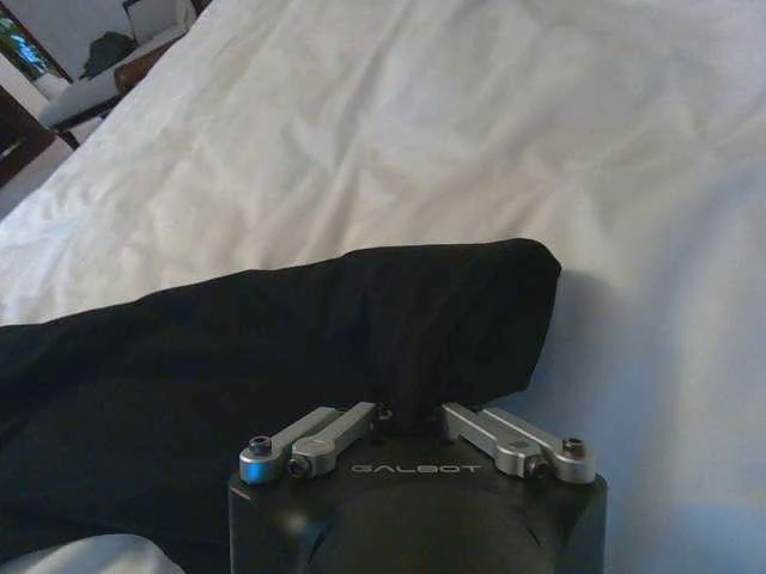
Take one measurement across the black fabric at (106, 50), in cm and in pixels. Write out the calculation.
Real size ≈ 39.9 cm
Endpoints: (84, 65), (128, 36)
Size in the image = √((128 − 84)² + (65 − 36)²) = 53 px
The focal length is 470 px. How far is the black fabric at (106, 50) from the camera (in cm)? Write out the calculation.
Depth = focal length × real size / size in the image = 470 × 39.9 / 53 = 353.8 cm
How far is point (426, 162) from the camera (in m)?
0.369
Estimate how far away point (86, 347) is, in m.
0.346
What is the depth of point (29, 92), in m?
4.430
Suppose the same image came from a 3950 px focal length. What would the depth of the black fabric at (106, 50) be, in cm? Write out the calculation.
Depth = focal length × real size / size in the image = 3950 × 39.9 / 53 = 2973.7 cm
